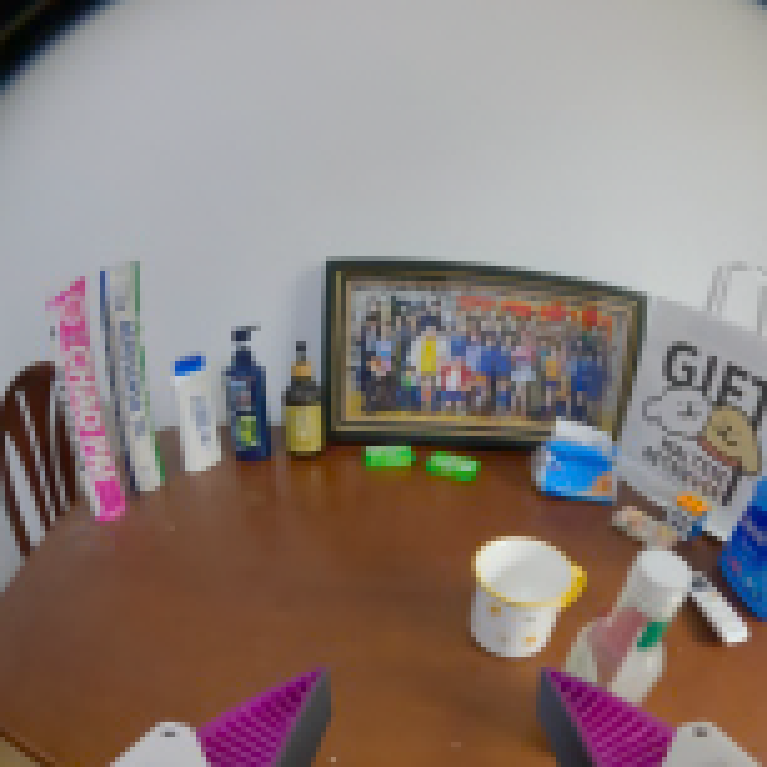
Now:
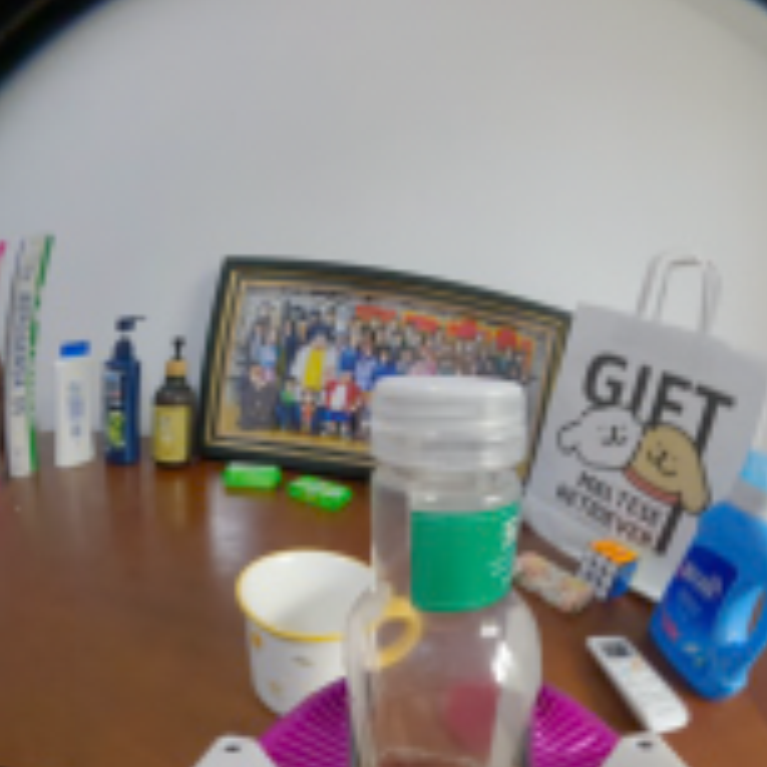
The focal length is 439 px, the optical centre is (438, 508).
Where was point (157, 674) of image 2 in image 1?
[398, 645]
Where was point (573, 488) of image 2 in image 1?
[657, 451]
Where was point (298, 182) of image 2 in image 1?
[379, 179]
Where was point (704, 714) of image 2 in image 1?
[759, 630]
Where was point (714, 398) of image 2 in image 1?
[766, 388]
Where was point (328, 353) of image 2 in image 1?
[439, 341]
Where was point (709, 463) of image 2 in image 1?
[762, 439]
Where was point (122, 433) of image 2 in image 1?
[255, 434]
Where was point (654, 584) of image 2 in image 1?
[721, 528]
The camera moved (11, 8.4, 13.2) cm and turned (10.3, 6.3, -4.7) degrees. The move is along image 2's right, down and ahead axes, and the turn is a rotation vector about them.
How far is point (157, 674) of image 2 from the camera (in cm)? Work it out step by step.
Match in image 1: (398, 645)
Lens distortion: too large to triangulate
Depth ≈ 26.1 cm
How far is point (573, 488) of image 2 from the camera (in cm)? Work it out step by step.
Match in image 1: (657, 451)
Lens distortion: too large to triangulate
Depth ≈ 59.1 cm
